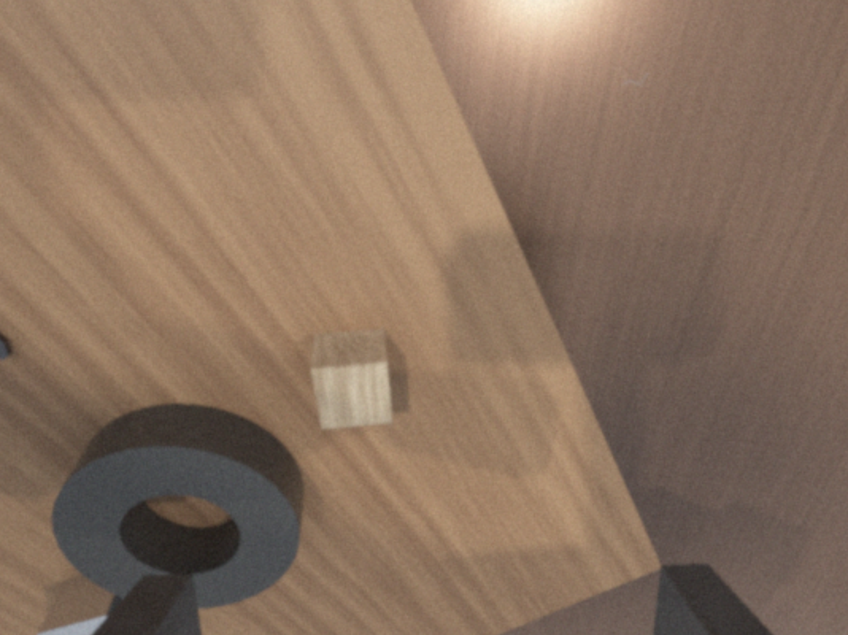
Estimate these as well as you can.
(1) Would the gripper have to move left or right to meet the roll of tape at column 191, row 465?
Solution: left
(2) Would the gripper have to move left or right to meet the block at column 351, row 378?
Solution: left
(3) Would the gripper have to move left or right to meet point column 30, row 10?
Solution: left
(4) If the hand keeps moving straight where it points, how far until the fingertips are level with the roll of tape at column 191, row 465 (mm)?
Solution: 28
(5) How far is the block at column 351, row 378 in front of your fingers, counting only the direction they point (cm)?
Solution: 2.6
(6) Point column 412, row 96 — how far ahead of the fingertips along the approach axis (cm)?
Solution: 2.7
